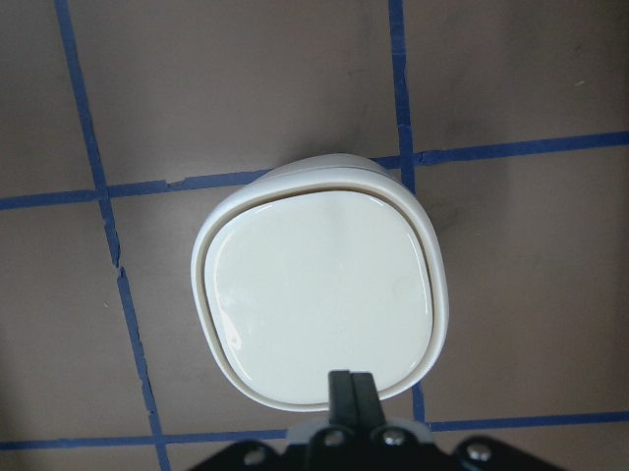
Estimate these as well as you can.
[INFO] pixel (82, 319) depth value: 40 centimetres.
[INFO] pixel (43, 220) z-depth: 38 centimetres.
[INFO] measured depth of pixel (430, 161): 34 centimetres.
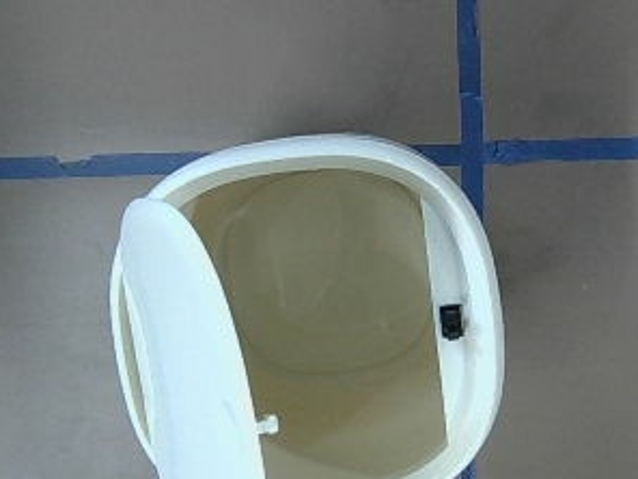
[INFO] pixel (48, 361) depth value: 48 centimetres.
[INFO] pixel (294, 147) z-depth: 32 centimetres.
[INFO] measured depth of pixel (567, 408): 47 centimetres.
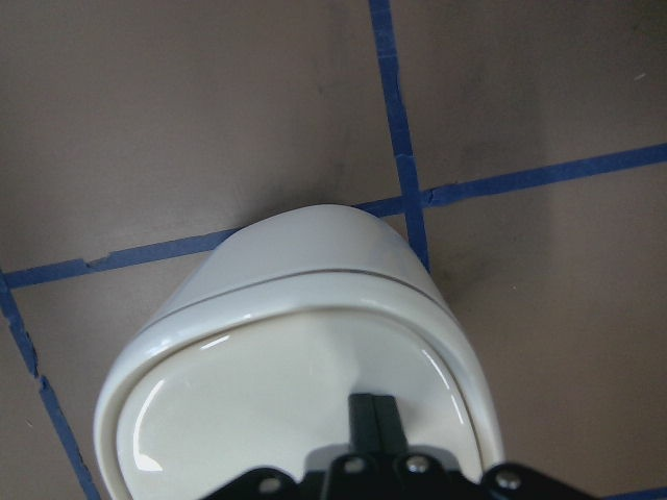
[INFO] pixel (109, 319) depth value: 29 centimetres.
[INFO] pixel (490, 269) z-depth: 28 centimetres.
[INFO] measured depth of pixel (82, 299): 28 centimetres.
